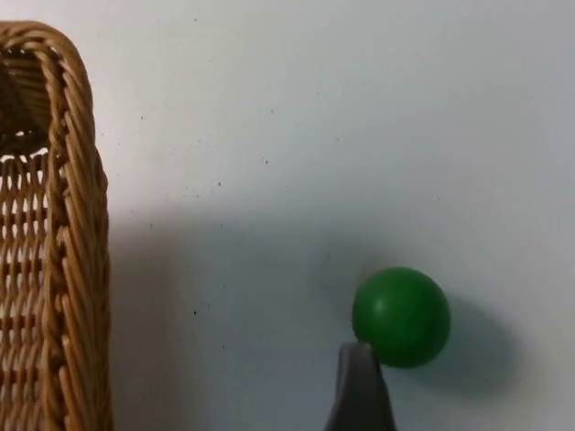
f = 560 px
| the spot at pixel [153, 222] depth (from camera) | 32.8 cm |
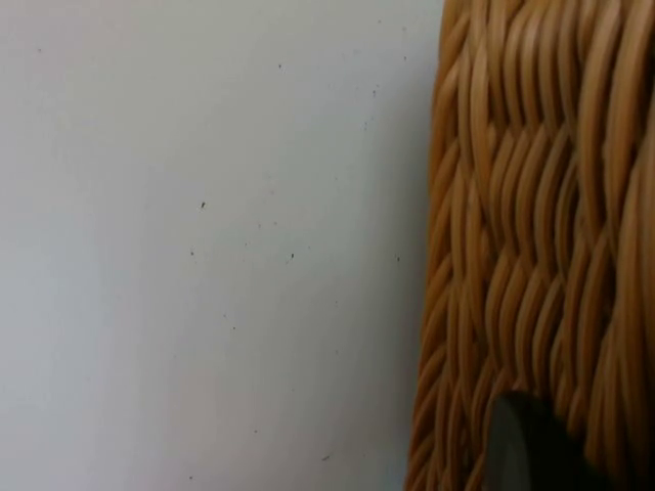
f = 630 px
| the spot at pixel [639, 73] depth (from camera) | 9.6 cm |
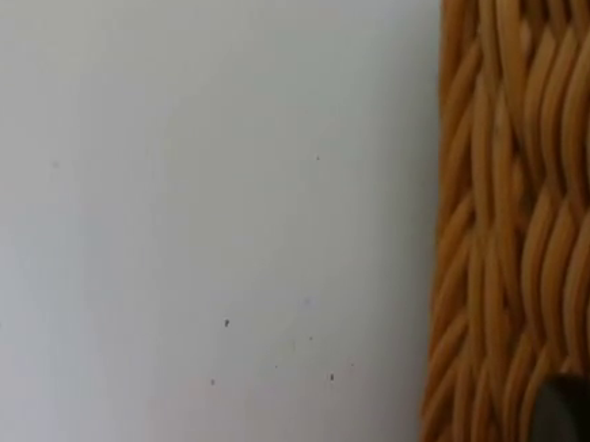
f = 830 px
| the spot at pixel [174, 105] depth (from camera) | 18.3 cm |
